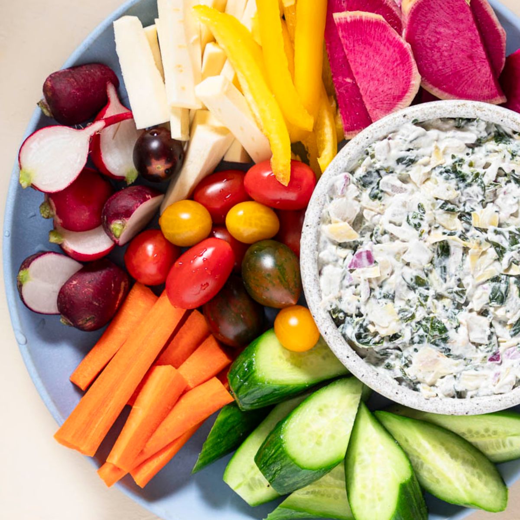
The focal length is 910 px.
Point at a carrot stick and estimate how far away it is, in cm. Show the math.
Pixel: (119, 379)
Edge pixels: (71, 446), (171, 304)
Apparent size = √((171 − 71)² + (446 − 304)²) = 174 px
Physical size ≈ 8.1 cm
Depth = focal length × physical size ÷ apparent size = 910 × 8.1 ÷ 174 = 42.4 cm
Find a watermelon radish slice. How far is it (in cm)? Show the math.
Pixel: (378, 62)
Edge pixels: (353, 11), (400, 108)
Apparent size = √((400 − 353)² + (108 − 11)²) = 108 px
Physical size ≈ 4.7 cm
Depth = focal length × physical size ÷ apparent size = 910 × 4.7 ÷ 108 = 39.6 cm
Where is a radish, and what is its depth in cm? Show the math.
Pixel: (59, 154)
Edge pixels: (20, 179), (130, 112)
Apparent size = √((130 − 20)² + (179 − 112)²) = 129 px
Physical size ≈ 5.9 cm
Depth = focal length × physical size ÷ apparent size = 910 × 5.9 ÷ 129 = 41.6 cm
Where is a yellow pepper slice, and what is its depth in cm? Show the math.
Pixel: (251, 85)
Edge pixels: (212, 8), (288, 181)
Apparent size = √((288 − 212)² + (181 − 8)²) = 189 px
Physical size ≈ 8.3 cm
Depth = focal length × physical size ÷ apparent size = 910 × 8.3 ÷ 189 = 40.0 cm
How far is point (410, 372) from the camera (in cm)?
37.6
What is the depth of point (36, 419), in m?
0.470
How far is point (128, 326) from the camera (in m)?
0.435
